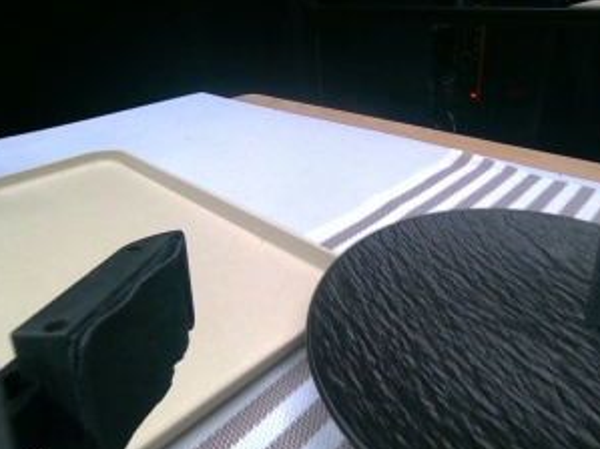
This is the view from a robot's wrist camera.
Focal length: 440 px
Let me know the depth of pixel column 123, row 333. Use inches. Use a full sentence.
Measured from the camera, pixel column 123, row 333 is 2.8 inches away.
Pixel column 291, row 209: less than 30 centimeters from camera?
Nope
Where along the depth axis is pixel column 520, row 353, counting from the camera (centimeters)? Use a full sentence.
From the lens, pixel column 520, row 353 is about 19.3 centimeters away.
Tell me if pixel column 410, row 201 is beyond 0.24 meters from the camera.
Yep
